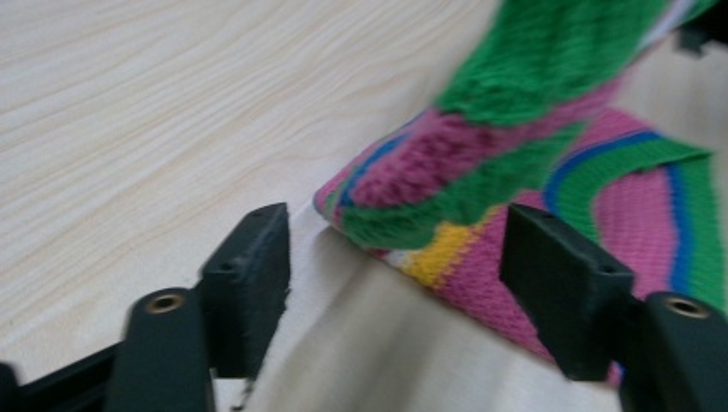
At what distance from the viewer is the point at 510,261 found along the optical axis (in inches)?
3.76

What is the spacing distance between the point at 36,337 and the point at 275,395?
76mm

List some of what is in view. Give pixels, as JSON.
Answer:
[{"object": "knit", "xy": [464, 181]}]

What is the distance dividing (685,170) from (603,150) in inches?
1.75

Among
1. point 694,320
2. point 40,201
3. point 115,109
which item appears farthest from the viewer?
point 115,109

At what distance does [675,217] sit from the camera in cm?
17.5

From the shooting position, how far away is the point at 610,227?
0.549ft

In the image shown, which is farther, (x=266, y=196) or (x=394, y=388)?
(x=266, y=196)

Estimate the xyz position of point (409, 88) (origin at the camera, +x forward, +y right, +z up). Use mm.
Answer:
(219, 27, 70)

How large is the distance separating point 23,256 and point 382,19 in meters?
0.245

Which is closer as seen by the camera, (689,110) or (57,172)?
(57,172)

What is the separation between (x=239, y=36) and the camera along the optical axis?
23.3 cm

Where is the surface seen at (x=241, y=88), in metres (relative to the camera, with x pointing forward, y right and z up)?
(0.201, -0.066, 0.064)

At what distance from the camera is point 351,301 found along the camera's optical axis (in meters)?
0.134

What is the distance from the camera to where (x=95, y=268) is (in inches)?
5.10

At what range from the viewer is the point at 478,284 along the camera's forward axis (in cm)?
13.7

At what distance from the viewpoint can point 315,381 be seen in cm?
11.7

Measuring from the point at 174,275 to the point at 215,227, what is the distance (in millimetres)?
23
